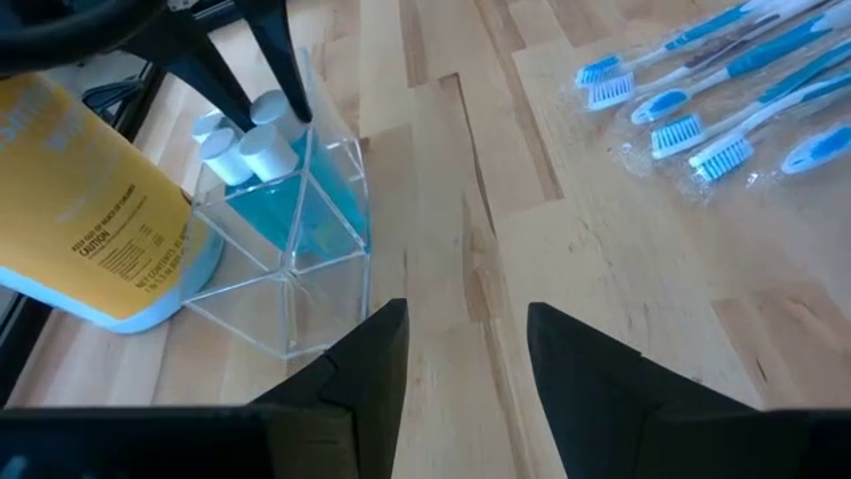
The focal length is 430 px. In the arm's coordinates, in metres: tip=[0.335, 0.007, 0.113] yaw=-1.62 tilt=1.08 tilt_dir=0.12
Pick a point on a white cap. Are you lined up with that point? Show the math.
White cap: pixel (220, 157)
Spot straight below the gripper: (529, 440)
Error right in the image ≈ -0.119 m
Error up in the image ≈ 0.111 m
Image right, in the arm's axes = (cos(yaw), sin(yaw)) = (cos(-1.62), sin(-1.62)) = (-0.049, -0.999)
Image up, in the arm's axes = (-sin(yaw), cos(yaw)) = (0.999, -0.049)
Move = error right × image right + error up × image up = -0.119 × (-0.049, -0.999) + 0.111 × (0.999, -0.049) = (0.117, 0.113) m
Goal = tip + move = (0.335, 0.007) + (0.117, 0.113) = (0.452, 0.120) m
Length of the move = √(0.117² + 0.113²) = 0.163 m
Lined up (within 0.02 m)? 0.163 ≥ 0.02, so no
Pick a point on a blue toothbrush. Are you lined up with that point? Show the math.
Blue toothbrush: pixel (799, 39)
Spot straight below the gripper: (529, 440)
Error right in the image ≈ 0.192 m
Error up in the image ≈ 0.198 m
Image right, in the arm's axes = (cos(yaw), sin(yaw)) = (cos(-1.62), sin(-1.62)) = (-0.049, -0.999)
Image up, in the arm's axes = (-sin(yaw), cos(yaw)) = (0.999, -0.049)
Move = error right × image right + error up × image up = 0.192 × (-0.049, -0.999) + 0.198 × (0.999, -0.049) = (0.188, -0.202) m
Goal = tip + move = (0.335, 0.007) + (0.188, -0.202) = (0.523, -0.195) m
Length of the move = √(0.188² + (-0.202)²) = 0.276 m
Lined up (within 0.02 m)? 0.276 ≥ 0.02, so no
